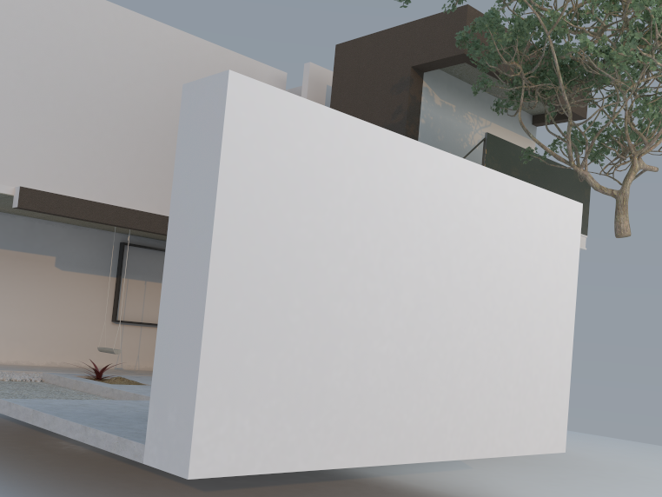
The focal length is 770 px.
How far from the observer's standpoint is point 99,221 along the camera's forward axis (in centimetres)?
999

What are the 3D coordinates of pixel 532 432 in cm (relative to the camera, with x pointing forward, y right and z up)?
(672, 178, -162)

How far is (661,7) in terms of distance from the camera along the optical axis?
7970 mm

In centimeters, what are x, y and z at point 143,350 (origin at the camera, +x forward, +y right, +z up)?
(1258, -310, -169)

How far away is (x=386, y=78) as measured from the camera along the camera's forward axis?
12.3 meters

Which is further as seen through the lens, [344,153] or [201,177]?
[344,153]

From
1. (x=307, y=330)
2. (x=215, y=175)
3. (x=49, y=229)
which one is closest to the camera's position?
(x=215, y=175)

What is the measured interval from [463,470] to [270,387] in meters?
5.65

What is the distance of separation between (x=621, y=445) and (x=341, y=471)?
7898 mm

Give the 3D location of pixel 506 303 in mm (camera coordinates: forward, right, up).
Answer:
(6472, 1483, -466)

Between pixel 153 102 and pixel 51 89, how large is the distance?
1747 millimetres

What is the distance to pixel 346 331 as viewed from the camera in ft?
16.8

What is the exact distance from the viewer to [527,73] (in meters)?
9.22

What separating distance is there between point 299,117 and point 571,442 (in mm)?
11126

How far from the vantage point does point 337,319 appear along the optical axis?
5.08 meters

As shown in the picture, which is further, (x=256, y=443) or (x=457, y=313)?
(x=457, y=313)

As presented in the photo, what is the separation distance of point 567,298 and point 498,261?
1.19 meters

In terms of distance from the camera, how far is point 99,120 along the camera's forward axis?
39.9ft

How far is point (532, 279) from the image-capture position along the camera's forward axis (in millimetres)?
6752

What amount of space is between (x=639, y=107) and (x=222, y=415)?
23.5ft

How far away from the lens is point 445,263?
590 centimetres

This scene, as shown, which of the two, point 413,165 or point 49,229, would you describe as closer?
point 413,165

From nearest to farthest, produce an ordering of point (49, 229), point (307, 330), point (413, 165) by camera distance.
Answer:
point (307, 330)
point (413, 165)
point (49, 229)
